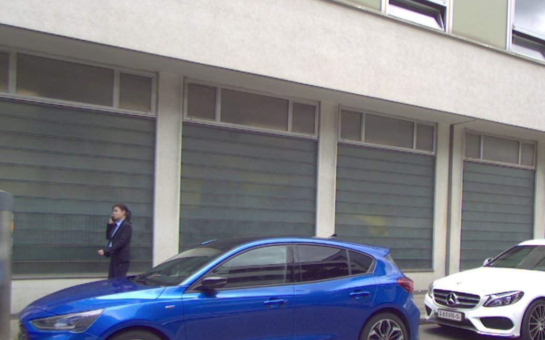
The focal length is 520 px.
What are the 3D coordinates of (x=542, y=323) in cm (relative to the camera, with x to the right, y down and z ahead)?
(378, 206, 702)

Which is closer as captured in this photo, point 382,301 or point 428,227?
point 382,301

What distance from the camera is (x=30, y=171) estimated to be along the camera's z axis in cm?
817

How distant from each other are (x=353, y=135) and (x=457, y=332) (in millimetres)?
4938

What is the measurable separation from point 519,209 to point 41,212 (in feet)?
39.1

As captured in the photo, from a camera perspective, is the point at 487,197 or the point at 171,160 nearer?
the point at 171,160

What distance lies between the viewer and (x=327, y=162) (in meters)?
10.8

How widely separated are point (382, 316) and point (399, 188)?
6.68 m

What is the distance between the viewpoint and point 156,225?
900cm

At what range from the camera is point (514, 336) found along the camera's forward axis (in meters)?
6.76

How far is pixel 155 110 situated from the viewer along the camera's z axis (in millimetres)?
9161

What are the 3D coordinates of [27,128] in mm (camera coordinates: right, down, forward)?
(-3791, -610, 8238)

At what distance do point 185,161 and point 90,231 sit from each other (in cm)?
201

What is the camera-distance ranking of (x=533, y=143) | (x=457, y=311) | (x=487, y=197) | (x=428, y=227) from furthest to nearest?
1. (x=533, y=143)
2. (x=487, y=197)
3. (x=428, y=227)
4. (x=457, y=311)

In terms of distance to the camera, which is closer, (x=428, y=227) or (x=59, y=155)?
(x=59, y=155)

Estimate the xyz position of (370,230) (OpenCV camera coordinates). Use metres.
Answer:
(2.22, 1.31, 11.64)

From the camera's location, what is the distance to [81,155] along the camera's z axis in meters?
8.53

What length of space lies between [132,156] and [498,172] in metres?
9.51

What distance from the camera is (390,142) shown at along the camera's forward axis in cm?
1184

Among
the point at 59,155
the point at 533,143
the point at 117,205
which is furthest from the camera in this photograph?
the point at 533,143

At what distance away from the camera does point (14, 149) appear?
8097 mm

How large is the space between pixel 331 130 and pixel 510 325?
5430 millimetres

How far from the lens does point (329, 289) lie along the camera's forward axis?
17.4 feet
